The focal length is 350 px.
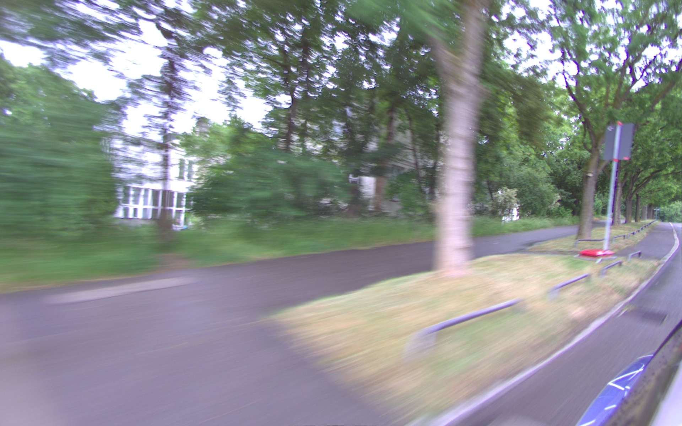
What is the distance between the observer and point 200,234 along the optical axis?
7637 mm

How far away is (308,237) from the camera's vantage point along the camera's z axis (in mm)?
9455

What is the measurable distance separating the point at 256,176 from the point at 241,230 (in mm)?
1470

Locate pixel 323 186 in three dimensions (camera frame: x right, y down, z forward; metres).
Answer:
(-0.37, -0.61, 10.09)

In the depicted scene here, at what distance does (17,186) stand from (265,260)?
4140 millimetres

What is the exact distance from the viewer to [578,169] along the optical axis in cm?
3669

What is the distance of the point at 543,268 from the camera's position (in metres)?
7.01

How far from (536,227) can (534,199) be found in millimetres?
3892

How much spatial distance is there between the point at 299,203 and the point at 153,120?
4846mm

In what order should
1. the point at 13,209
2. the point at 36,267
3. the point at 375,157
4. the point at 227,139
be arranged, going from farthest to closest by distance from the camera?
the point at 227,139 > the point at 375,157 > the point at 36,267 > the point at 13,209

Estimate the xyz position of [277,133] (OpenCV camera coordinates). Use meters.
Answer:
(-2.87, -3.56, 17.19)

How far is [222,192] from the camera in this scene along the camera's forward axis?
12091mm

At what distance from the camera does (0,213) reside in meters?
5.03

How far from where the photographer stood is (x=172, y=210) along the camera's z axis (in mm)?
9681

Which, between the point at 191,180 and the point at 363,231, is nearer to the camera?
the point at 363,231

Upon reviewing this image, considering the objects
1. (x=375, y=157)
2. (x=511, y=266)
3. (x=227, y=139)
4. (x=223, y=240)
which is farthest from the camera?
(x=227, y=139)

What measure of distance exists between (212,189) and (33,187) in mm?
5403

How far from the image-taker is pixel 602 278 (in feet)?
21.9

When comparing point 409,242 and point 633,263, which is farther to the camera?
point 409,242

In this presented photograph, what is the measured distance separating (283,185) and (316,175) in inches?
62.4

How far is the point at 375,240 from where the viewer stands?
10851mm

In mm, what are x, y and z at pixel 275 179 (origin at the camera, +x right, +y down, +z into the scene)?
(-1641, -757, 9449)
